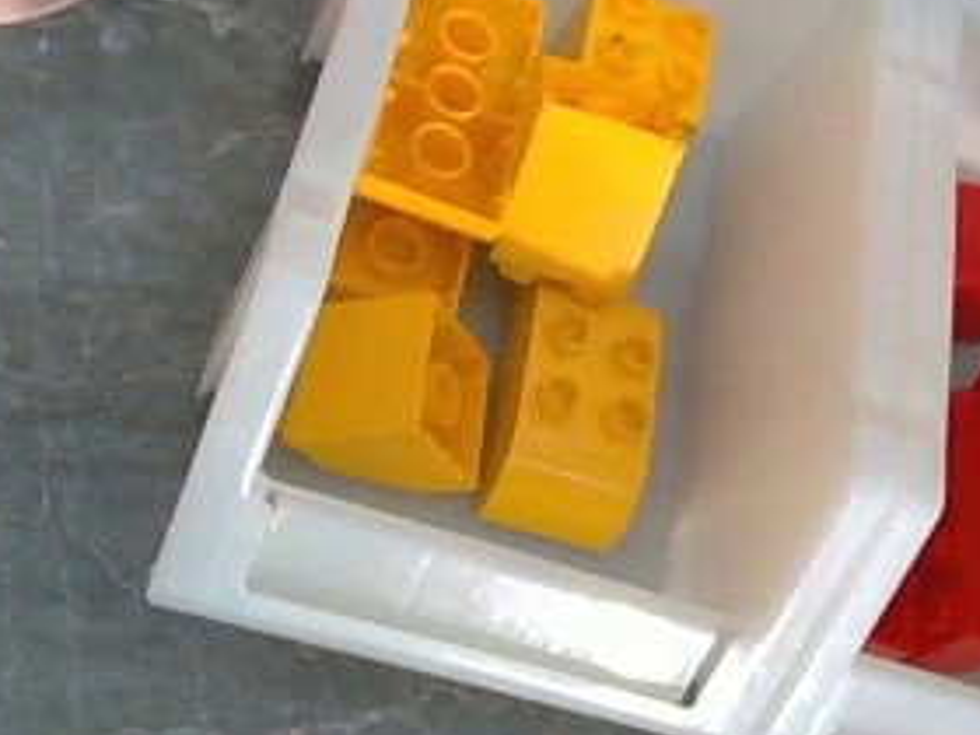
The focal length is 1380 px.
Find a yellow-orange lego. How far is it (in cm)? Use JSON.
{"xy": [460, 82], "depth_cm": 29.8}
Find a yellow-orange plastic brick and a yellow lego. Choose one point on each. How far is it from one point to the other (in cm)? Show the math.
Yellow-orange plastic brick: at (593, 183), depth ≈ 29.0 cm
Yellow lego: at (579, 393), depth ≈ 29.7 cm
Gap across the image ≈ 4.4 cm
Depth gap = 29.7 - 29.0 = 0.7 cm
Straight-line distance = sqrt(gap across the image^2 + depth gap^2) = sqrt(4.4^2 + 0.7^2) = 4.5 cm
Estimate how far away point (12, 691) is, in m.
0.249
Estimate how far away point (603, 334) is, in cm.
30.9
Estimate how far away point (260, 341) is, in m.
0.219
